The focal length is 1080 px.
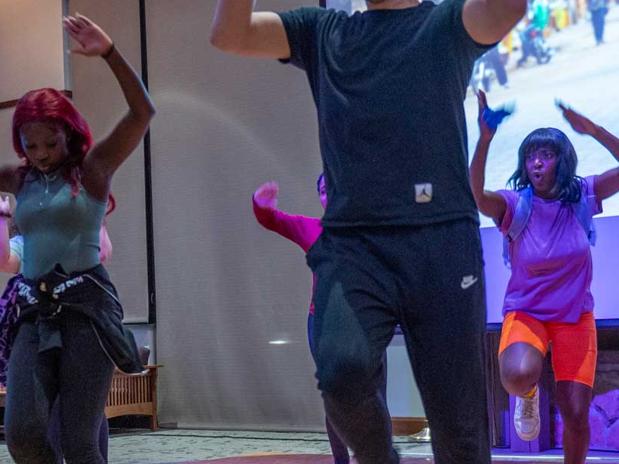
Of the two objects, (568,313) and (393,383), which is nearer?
(568,313)

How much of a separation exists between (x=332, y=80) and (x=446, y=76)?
0.27 metres

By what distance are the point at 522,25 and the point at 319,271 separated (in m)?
4.90

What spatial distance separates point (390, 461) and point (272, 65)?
729cm

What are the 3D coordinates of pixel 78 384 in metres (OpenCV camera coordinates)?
(-0.68, 0.45, 3.17)

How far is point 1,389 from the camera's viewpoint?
9.67 metres

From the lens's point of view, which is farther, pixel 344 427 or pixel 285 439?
pixel 285 439

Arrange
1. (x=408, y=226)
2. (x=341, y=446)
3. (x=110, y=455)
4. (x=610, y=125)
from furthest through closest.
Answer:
(x=110, y=455), (x=610, y=125), (x=341, y=446), (x=408, y=226)

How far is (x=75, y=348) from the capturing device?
10.4ft

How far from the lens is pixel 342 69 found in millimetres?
2521

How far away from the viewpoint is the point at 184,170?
401 inches

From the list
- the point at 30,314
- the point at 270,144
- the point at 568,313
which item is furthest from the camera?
the point at 270,144

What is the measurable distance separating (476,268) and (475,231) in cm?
9

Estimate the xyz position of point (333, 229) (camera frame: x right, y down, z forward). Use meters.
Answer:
(0.06, -0.01, 2.52)

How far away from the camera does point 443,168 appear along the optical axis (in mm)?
2451

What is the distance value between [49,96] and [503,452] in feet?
15.0

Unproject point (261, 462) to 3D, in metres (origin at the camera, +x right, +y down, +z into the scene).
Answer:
(-0.32, 1.53, 7.15)

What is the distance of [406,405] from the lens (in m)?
7.99

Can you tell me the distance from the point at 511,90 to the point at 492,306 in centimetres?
145

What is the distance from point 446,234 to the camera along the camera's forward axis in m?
2.44

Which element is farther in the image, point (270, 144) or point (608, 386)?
point (270, 144)

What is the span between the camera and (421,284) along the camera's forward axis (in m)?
2.43

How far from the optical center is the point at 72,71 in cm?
1107
